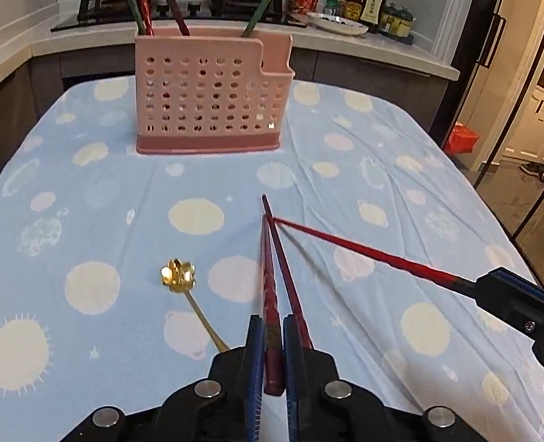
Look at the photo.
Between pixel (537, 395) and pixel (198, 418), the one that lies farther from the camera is pixel (537, 395).
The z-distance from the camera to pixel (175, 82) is 33.0 cm.
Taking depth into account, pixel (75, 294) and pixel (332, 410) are 23.5 cm apart.
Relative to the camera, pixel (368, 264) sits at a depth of 30.7 cm.
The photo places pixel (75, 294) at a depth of 22.9 cm.
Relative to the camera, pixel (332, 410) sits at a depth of 7.0 cm.
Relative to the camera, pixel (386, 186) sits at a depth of 41.3 cm.
